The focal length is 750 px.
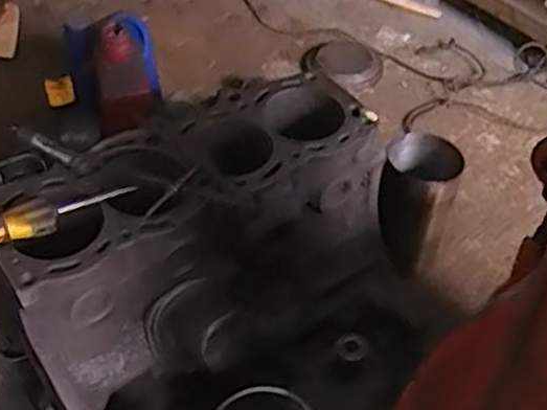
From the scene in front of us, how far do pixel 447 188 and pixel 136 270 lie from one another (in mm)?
394

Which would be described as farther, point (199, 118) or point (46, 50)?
point (46, 50)

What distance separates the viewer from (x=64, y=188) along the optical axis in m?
0.719

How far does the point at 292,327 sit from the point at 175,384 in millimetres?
149

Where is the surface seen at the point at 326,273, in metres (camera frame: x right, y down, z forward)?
(0.061, 0.078, 0.858)

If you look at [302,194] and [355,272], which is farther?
[355,272]

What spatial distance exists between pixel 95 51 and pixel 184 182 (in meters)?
0.393

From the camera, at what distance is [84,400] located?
2.296 ft

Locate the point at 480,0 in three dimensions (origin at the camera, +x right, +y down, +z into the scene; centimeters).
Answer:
(37.8, -37.3, 138.5)

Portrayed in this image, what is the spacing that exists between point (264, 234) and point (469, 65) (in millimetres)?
681

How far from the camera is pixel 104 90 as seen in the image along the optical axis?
1.000 meters

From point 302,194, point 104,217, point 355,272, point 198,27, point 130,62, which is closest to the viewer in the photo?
point 104,217

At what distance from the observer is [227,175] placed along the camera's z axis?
0.744m

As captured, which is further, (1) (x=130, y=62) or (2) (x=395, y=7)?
(2) (x=395, y=7)

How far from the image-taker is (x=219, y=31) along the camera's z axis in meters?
1.368

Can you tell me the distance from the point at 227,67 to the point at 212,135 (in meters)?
0.534

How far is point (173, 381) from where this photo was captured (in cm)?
77.7

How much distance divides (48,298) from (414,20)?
945mm

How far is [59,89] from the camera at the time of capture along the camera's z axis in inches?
48.34

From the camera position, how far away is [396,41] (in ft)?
4.358

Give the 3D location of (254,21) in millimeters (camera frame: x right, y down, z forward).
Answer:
(-34, -334, 1370)

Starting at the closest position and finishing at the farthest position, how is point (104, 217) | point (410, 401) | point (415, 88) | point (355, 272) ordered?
point (410, 401), point (104, 217), point (355, 272), point (415, 88)

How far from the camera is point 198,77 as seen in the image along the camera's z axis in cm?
128.0
